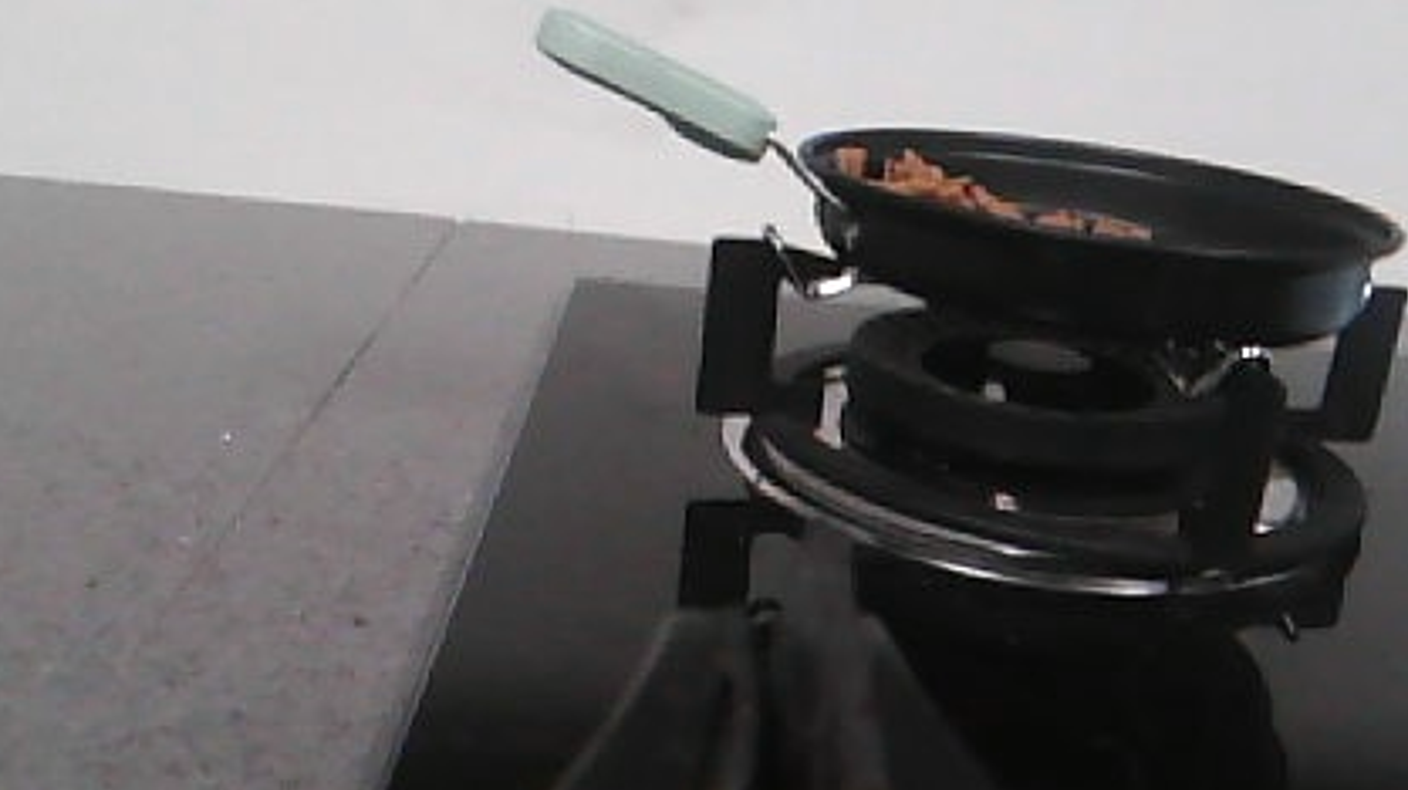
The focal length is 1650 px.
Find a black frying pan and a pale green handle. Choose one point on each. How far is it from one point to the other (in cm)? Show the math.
Black frying pan: pixel (1247, 258), depth ≈ 38.4 cm
Pale green handle: pixel (707, 109), depth ≈ 40.8 cm
Difference across the image ≈ 13.2 cm
Depth difference = 40.8 − 38.4 = 2.4 cm
Straight-line distance = √(difference across the image² + depth difference²) = √(13.2² + 2.4²) = 13.4 cm
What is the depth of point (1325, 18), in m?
0.723
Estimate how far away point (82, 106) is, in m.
0.715
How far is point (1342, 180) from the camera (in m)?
0.746
